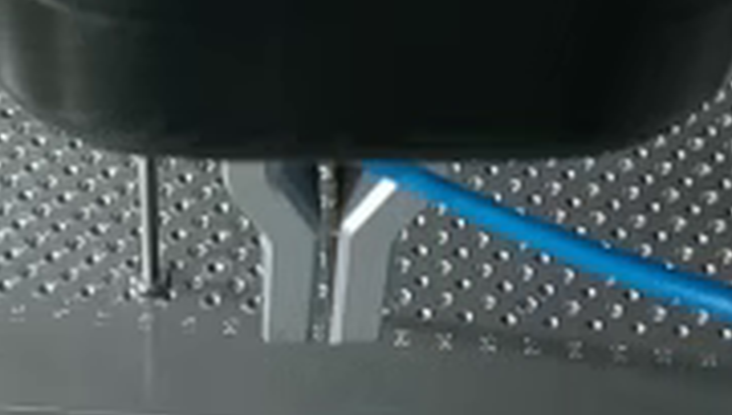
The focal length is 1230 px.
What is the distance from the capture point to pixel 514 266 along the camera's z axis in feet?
2.035

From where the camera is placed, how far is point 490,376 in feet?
1.877

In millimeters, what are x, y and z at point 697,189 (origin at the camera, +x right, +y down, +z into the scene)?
(172, -9, 672)

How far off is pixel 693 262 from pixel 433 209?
0.130 metres

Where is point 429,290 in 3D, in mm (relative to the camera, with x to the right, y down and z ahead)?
(30, 40, 604)

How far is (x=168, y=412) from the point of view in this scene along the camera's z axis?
53.7 cm

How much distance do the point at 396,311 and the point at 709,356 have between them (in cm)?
14.5

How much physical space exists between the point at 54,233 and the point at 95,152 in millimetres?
60

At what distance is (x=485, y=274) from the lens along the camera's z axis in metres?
0.614

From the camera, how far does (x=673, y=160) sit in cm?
68.6

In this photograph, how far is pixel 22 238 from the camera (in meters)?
0.596

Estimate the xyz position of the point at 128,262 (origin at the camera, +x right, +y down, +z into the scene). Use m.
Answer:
(-0.116, 0.027, 0.593)

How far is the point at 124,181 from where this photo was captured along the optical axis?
2.063 feet

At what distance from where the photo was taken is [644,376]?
1.909ft

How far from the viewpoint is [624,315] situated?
0.605m
